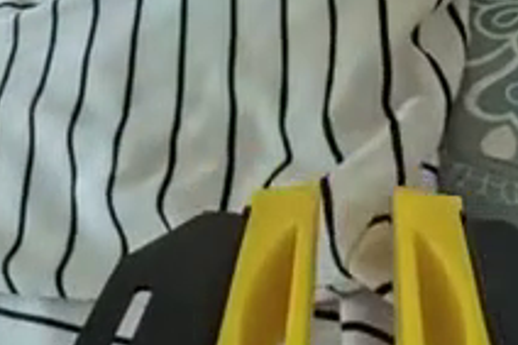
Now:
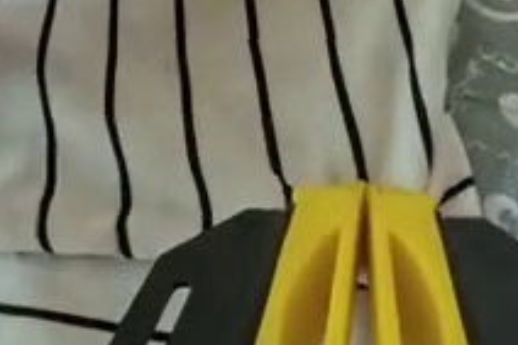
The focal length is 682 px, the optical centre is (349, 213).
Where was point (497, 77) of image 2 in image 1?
out of view
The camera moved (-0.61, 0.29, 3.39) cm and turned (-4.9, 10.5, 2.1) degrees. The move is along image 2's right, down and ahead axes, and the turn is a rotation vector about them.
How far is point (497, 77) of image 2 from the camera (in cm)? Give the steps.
Match in image 1: out of view, so can't triangulate
Estimated depth ≈ 24.0 cm
